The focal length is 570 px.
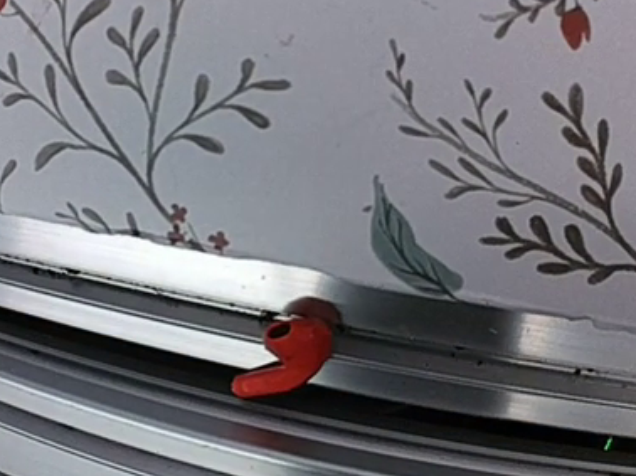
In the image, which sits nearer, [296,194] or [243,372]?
[296,194]

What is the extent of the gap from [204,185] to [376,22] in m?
0.048

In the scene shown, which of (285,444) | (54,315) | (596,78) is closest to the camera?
(596,78)

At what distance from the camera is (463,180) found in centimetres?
10.9

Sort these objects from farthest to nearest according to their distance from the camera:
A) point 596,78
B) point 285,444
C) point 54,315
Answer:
point 54,315, point 285,444, point 596,78

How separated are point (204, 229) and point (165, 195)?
0.011 meters

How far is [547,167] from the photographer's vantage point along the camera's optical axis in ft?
0.344

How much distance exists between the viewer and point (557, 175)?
0.105 meters

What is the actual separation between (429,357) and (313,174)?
5.7 cm

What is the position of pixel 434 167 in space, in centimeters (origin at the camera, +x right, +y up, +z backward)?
(2.3, 1.4, -10.9)

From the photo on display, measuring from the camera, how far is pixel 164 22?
111mm

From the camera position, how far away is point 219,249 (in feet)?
0.397

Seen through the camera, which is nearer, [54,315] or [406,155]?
[406,155]

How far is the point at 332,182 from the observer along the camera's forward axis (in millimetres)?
113

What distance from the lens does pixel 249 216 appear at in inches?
4.65

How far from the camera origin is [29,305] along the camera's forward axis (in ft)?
0.515

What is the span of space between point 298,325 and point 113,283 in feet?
0.196

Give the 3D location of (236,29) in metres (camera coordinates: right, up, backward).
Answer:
(-0.016, 0.042, -0.109)

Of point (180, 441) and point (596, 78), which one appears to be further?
point (180, 441)

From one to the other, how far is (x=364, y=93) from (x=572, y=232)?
0.049 meters

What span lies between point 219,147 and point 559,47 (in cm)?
7.0

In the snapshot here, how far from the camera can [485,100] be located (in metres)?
0.104

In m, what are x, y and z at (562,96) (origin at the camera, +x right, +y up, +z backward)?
(0.047, 0.027, -0.101)
